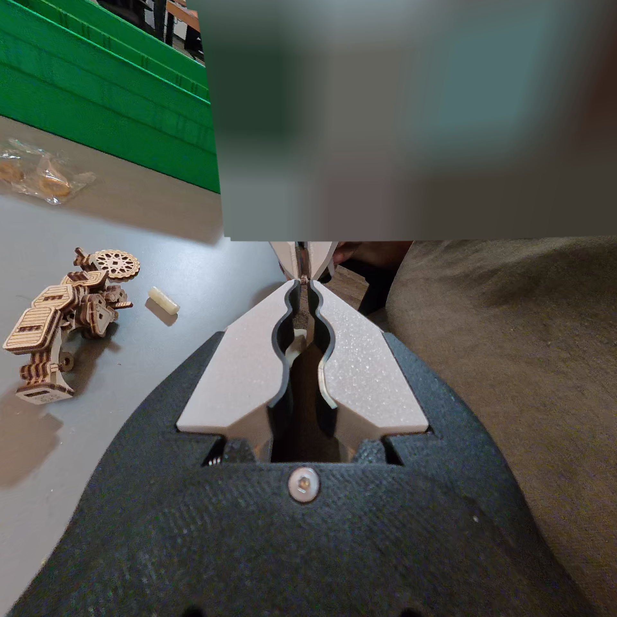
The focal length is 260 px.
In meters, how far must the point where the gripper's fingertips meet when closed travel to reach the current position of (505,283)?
0.12

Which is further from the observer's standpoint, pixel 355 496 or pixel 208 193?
pixel 208 193

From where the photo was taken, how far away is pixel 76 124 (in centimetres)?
28.2

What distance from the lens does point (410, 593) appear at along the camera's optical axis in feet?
0.13

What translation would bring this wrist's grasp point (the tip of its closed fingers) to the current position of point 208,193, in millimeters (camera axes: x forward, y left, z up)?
(207, 139, 145)

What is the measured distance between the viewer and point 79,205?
0.24m

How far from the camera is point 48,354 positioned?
127 mm

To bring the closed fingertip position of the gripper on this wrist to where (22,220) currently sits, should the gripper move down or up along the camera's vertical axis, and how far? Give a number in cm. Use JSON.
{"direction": "up", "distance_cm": 5.3}

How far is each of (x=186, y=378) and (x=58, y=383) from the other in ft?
0.34

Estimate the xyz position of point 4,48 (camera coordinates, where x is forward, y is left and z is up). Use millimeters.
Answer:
(232, 272, 233)

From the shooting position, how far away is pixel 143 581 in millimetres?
39

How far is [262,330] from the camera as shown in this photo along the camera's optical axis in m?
0.10

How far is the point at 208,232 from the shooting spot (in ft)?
0.98

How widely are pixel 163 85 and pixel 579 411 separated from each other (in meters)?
0.41

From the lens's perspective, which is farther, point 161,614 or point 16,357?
point 16,357

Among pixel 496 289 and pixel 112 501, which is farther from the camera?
pixel 496 289

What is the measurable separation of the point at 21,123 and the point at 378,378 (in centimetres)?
43.7

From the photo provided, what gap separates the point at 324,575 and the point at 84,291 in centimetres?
18.8

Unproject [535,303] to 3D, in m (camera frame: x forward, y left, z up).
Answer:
(0.138, -0.121, 0.002)

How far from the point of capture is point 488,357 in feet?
0.45

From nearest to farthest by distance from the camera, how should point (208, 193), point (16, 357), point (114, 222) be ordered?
point (16, 357), point (114, 222), point (208, 193)

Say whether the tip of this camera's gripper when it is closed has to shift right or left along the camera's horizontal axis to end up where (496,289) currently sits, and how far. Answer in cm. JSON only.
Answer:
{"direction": "right", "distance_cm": 11.8}

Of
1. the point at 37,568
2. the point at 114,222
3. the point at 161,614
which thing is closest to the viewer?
the point at 161,614

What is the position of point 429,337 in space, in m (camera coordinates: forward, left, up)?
(0.172, -0.080, -0.019)

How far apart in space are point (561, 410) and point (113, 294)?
24.3cm

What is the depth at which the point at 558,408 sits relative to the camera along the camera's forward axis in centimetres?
10.4

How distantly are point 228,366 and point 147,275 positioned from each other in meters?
0.18
